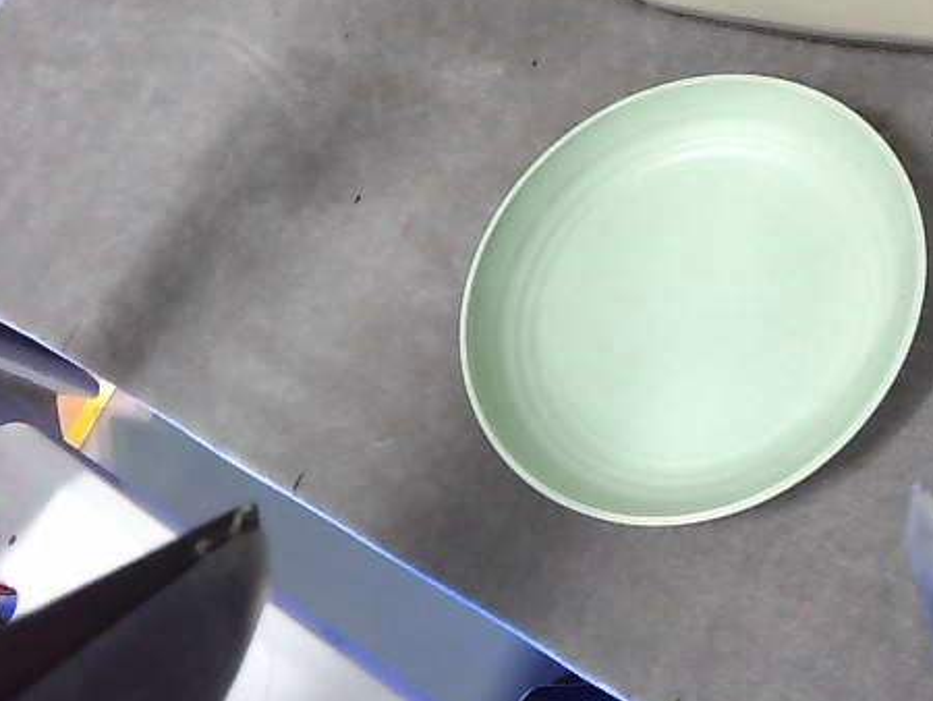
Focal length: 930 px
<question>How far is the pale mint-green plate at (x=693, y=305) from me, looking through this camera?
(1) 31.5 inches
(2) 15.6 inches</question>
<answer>(2)</answer>
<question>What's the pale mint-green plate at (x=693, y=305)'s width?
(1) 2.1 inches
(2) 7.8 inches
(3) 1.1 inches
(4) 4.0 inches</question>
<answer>(2)</answer>
